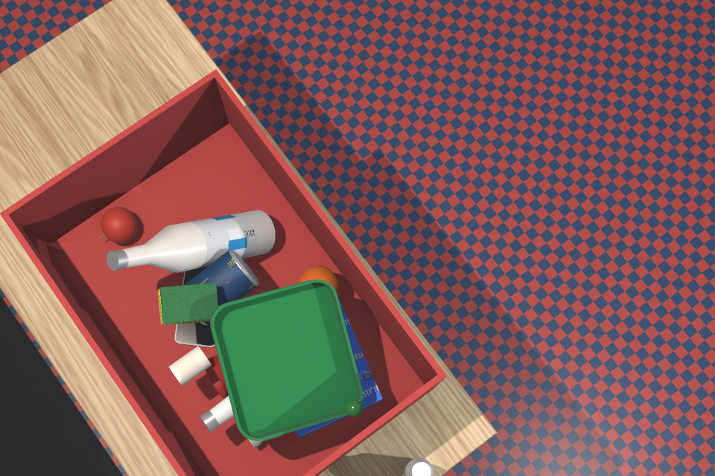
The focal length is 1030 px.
<question>Guess how far the sponge seen at (187, 303) is from the lens. Measure in m.</question>
<answer>1.57</answer>
<question>Any idea how far the tray seen at (285, 358) is from the bottle seen at (199, 242) (m)?</question>
<answer>0.23</answer>
<question>Quick sanity check: the tray seen at (285, 358) more than 1 meter out from the camera? Yes or no?</question>
<answer>Yes</answer>
<question>the depth at pixel (28, 46) (m)?</question>
<answer>2.84</answer>
